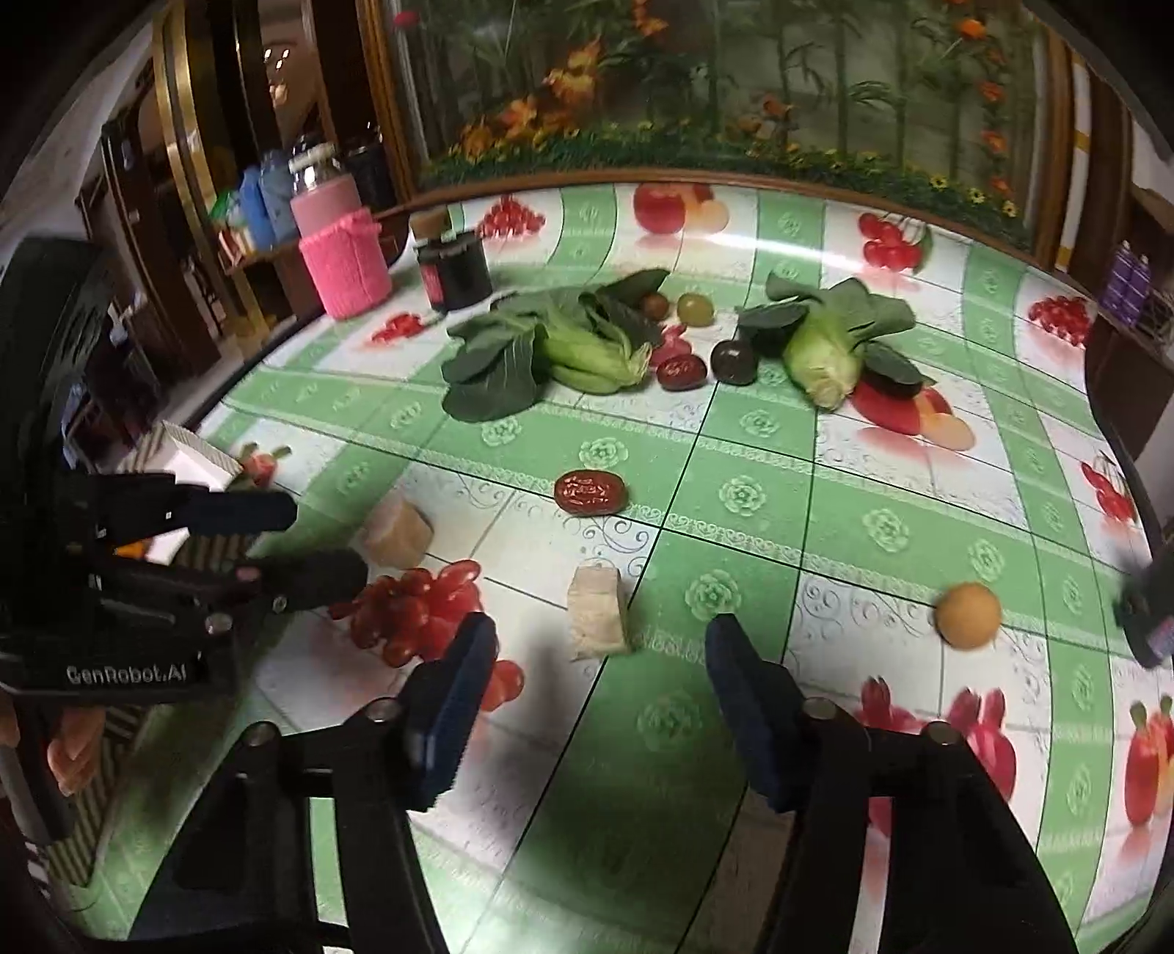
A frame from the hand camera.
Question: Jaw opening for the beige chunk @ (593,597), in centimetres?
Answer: approximately 1.7 centimetres

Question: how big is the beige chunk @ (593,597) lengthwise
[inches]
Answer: approximately 1.2 inches

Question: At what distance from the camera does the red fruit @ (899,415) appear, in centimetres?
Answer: approximately 21.7 centimetres

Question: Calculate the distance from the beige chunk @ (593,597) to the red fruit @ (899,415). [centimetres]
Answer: approximately 21.0 centimetres

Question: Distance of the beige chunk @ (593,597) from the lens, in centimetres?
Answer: approximately 13.5 centimetres

